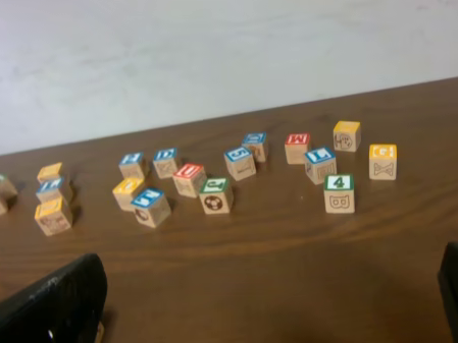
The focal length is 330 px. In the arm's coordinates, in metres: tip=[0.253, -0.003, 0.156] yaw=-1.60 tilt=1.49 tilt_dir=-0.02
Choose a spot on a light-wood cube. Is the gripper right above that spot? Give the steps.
Light-wood cube: at (383, 156)
Where the gripper would land: below the image
Gap right in the image ≈ 0.112 m
Gap up in the image ≈ 0.263 m
Image right, in the arm's axes = (cos(yaw), sin(yaw)) = (cos(-1.60), sin(-1.60)) = (-0.029, -1.000)
Image up, in the arm's axes = (-sin(yaw), cos(yaw)) = (1.000, -0.029)
Move = gap right × image right + gap up × image up = 0.112 × (-0.029, -1.000) + 0.263 × (1.000, -0.029) = (0.260, -0.120) m
Target = tip + move = (0.253, -0.003) + (0.260, -0.120) = (0.513, -0.123) m
Length of the move = √(0.260² + (-0.120)²) = 0.286 m
Lined up (within 0.02 m)? 0.286 ≥ 0.02, so no
